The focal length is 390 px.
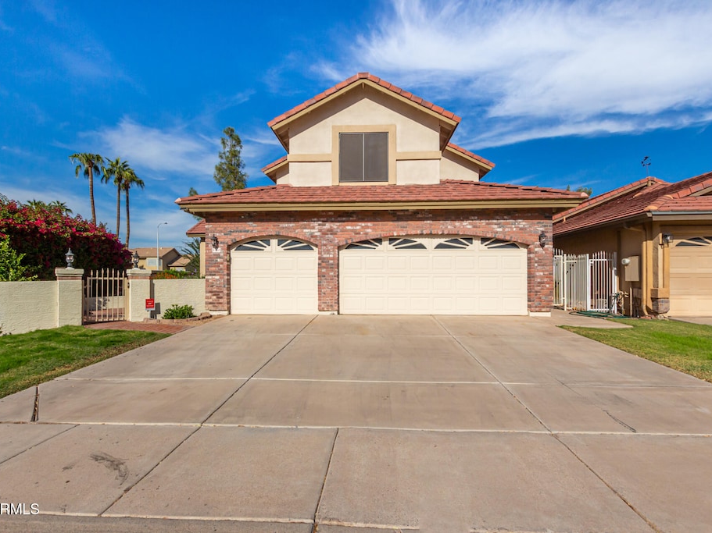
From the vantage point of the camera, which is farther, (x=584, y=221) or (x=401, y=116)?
(x=584, y=221)

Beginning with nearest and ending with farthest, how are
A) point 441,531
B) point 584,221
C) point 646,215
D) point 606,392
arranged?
point 441,531 → point 606,392 → point 646,215 → point 584,221

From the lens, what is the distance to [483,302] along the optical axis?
12.0m

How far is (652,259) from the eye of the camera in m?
12.5

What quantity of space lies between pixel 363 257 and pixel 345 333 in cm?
367

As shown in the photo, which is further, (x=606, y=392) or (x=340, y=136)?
(x=340, y=136)

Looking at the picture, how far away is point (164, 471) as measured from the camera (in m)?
3.22

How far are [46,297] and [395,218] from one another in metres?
9.62

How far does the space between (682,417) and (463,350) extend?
11.5ft

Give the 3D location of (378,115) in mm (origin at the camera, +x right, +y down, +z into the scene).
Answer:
(785, -5256, 13368)

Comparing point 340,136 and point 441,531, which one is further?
point 340,136

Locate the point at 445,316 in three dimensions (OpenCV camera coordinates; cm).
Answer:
(271, 152, 1179)

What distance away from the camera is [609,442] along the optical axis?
383cm

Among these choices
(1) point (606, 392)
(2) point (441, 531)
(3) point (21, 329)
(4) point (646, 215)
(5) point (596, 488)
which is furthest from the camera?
(4) point (646, 215)

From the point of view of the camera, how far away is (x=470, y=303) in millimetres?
12001

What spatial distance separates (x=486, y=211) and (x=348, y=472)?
33.3ft

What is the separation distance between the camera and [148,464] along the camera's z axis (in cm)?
333

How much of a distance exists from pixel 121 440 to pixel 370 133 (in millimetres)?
11769

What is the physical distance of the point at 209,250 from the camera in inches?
477

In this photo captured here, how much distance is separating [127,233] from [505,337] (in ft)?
134

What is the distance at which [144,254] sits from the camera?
71983mm

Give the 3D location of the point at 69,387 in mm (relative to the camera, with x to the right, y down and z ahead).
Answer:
(-4028, 1699, 5366)

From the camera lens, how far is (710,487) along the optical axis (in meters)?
3.07
